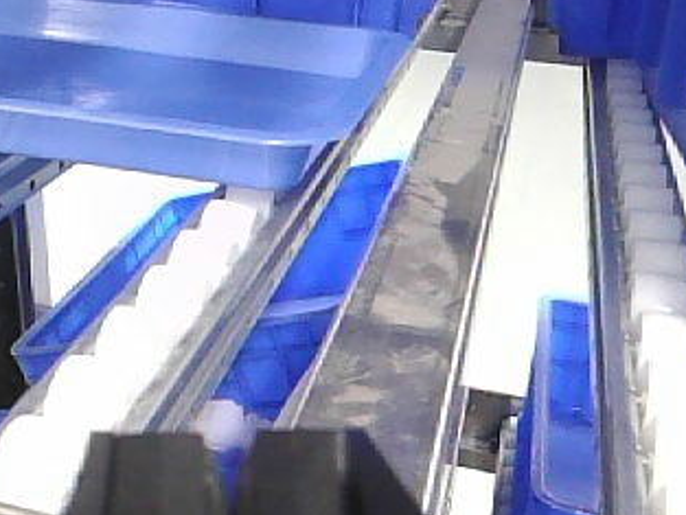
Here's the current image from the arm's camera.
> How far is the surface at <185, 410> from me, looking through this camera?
34.0 cm.
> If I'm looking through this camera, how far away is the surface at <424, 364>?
30.7 cm.
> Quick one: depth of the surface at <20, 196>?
54.2 cm.
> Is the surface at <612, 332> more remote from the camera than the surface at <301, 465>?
Yes.
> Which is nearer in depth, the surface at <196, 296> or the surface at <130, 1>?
The surface at <196, 296>.
